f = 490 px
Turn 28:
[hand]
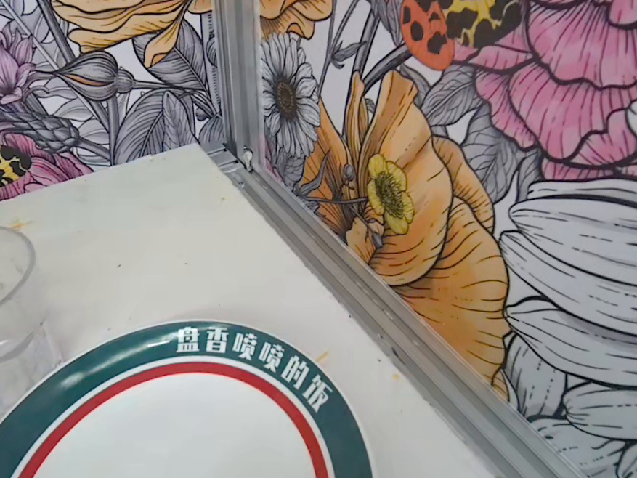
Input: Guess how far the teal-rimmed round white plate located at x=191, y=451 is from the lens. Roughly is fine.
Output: 26 cm
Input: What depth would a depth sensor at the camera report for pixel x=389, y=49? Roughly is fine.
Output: 37 cm
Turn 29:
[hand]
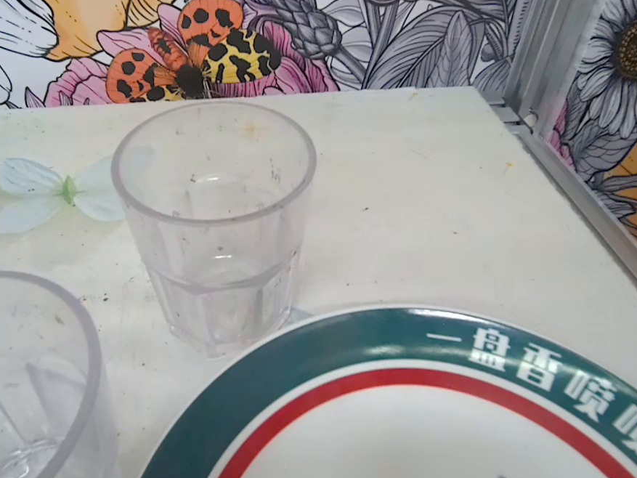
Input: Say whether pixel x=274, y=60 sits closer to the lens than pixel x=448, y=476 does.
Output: no
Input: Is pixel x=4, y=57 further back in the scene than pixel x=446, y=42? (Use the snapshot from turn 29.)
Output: no
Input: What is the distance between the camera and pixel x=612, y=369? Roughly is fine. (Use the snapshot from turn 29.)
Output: 25 cm
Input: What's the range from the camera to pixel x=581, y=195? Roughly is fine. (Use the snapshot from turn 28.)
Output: 28 cm
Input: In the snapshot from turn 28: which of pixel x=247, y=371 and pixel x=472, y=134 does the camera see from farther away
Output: pixel x=472, y=134
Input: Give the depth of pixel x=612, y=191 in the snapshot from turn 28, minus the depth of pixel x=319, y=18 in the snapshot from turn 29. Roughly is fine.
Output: -15 cm
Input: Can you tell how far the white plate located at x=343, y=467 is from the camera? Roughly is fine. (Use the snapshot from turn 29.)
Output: 18 cm
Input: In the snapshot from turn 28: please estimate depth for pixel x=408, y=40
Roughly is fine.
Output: 35 cm
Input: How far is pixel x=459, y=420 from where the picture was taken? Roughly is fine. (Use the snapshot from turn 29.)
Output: 19 cm
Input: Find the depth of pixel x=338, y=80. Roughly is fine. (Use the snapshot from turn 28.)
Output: 43 cm
